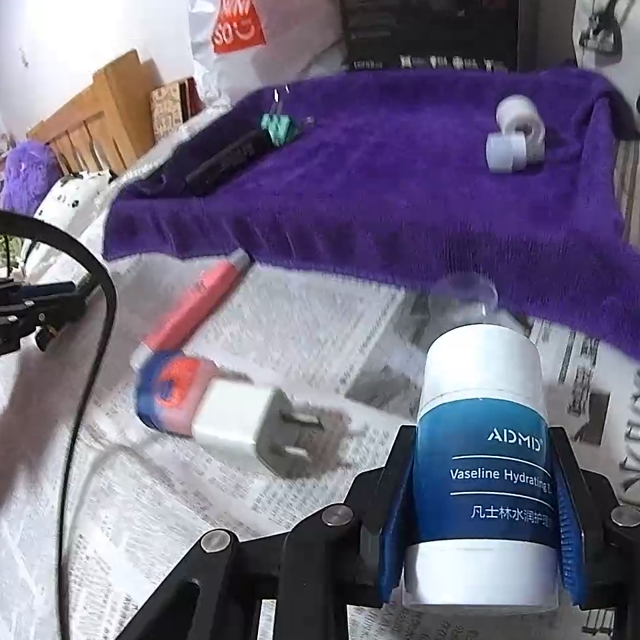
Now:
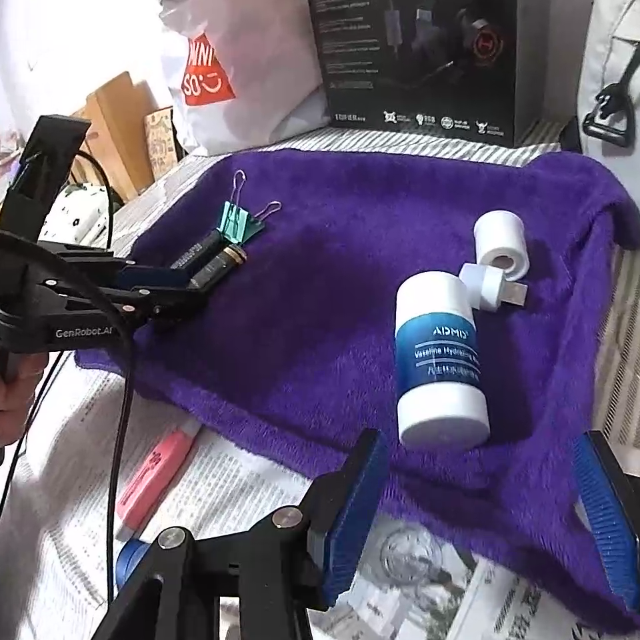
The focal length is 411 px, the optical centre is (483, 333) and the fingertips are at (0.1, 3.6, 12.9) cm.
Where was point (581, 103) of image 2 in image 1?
[576, 30]
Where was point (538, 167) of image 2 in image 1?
[543, 76]
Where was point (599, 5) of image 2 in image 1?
out of view
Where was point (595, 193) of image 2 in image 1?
[592, 87]
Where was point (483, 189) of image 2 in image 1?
[499, 91]
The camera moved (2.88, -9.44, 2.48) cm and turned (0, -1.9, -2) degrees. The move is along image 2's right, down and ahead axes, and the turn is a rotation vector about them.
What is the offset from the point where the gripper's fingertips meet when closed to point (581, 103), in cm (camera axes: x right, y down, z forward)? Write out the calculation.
In image 1: (576, 30)
Lens distortion: too large to triangulate
Depth ≈ 24.7 cm
Right of the camera ≈ 6.8 cm
Down from the camera ≈ -16.0 cm
Offset = (right, down, depth) - fingertips = (6.8, -16.0, 24.7) - (0.1, 3.6, 12.9) = (6.7, -19.6, 11.8) cm
Between the fingers? no
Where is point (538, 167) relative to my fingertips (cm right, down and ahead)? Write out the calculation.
In image 1: (543, 76)
Lens distortion: too large to triangulate
Depth ≈ 25.4 cm
Right of the camera ≈ 3.6 cm
Down from the camera ≈ -11.0 cm
Offset = (right, down, depth) - fingertips = (3.6, -11.0, 25.4) - (0.1, 3.6, 12.9) = (3.5, -14.6, 12.5) cm
Between the fingers? no
